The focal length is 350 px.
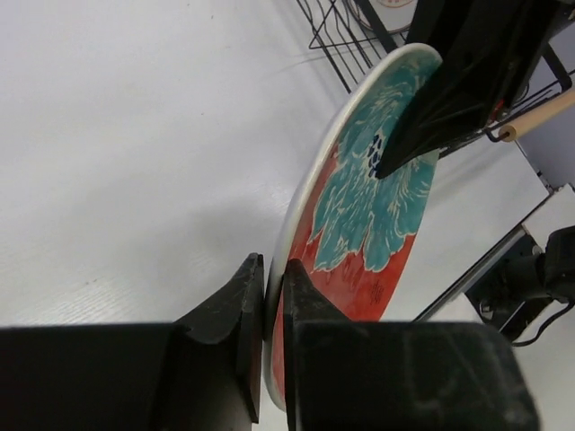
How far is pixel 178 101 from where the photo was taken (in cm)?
42.6

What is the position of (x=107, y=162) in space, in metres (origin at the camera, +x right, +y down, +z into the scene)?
(-0.196, -0.062, 0.374)

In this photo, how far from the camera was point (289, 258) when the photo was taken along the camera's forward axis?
0.139 meters

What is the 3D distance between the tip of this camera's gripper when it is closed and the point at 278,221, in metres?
0.281

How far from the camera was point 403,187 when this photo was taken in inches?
10.26

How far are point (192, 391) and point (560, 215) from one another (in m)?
0.794

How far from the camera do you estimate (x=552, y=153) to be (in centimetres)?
68.2

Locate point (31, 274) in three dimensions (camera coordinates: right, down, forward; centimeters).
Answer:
(-23.5, 4.9, 31.7)

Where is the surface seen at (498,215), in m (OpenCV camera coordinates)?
(0.355, -0.010, 0.594)

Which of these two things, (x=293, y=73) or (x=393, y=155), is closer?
(x=393, y=155)

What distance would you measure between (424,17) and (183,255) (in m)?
0.301

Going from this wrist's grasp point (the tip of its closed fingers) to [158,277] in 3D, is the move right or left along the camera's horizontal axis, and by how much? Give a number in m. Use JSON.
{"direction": "left", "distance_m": 0.129}

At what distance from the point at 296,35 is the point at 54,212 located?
41.3 cm

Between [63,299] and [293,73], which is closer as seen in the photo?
[63,299]

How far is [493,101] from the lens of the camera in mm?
210

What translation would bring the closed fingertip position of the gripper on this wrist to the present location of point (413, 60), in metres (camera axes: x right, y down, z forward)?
(0.071, -0.101, 0.035)

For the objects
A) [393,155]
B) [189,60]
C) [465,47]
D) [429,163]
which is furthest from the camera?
[189,60]

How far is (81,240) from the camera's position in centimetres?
33.9

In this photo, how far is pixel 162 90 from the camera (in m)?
0.422

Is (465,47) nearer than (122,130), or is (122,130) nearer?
(465,47)

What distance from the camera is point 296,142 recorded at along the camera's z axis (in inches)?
18.69

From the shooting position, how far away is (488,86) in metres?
0.204

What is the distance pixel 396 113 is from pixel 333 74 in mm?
364

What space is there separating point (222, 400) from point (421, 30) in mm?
223

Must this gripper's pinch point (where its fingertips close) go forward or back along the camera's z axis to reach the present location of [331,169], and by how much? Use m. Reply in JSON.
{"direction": "forward", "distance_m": 0.029}

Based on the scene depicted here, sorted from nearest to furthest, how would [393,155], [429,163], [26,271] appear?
[393,155] → [429,163] → [26,271]

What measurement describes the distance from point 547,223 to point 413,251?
322mm
